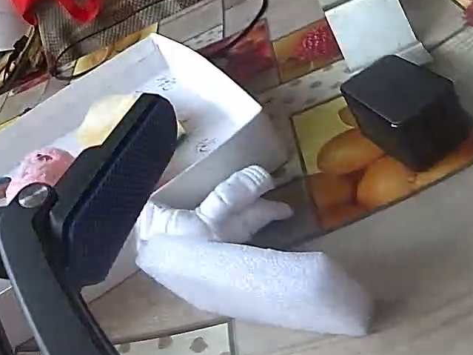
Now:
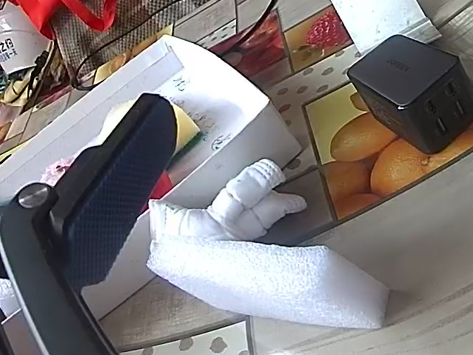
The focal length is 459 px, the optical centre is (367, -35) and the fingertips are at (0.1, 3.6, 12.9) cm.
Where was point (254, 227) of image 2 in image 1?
[240, 231]
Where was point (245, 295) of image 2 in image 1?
[234, 296]
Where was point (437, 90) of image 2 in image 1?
[430, 111]
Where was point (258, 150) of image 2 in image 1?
[248, 156]
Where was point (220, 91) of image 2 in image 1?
[207, 94]
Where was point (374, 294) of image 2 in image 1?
[362, 303]
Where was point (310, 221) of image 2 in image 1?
[295, 229]
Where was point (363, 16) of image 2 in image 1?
[355, 33]
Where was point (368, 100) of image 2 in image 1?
[359, 116]
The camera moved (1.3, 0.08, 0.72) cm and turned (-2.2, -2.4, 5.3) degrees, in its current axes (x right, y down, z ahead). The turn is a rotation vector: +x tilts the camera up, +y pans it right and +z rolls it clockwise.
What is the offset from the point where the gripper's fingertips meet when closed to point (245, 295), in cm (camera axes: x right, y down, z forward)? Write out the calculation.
In image 1: (234, 296)
Lens distortion: too large to triangulate
Depth by eye ~ 12.8 cm
Right of the camera ~ -4.4 cm
Down from the camera ~ 11.7 cm
Offset = (right, down, depth) - fingertips = (-4.4, 11.7, 12.8) - (0.1, 3.6, 12.9) = (-4.5, 8.1, -0.1) cm
Would closing now pinch that exact spot? no
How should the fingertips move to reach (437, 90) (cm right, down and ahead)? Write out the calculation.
In image 1: (430, 111)
Lens distortion: small
Corrected for the turn = (430, 111) rotated by (2.2, 2.4, -5.3) degrees = (461, 86)
Disparity in x = 461 - 437 = 24 px
Pixels from centre = 461 - 367 = 94 px
Depth = (focal length * move right - pixels from centre * move ahead) / disparity = (459 * 1.3 - 94 * 0.72) / 24 = (596.7 - 67.68) / 24 = 529.02 / 24 = 22.0 cm
Right of the camera ~ 3.5 cm
Down from the camera ~ 6.2 cm
Offset = (right, down, depth) - fingertips = (3.5, 6.2, 22.0) - (0.1, 3.6, 12.9) = (3.4, 2.6, 9.1) cm
Would closing now pinch that exact spot? no
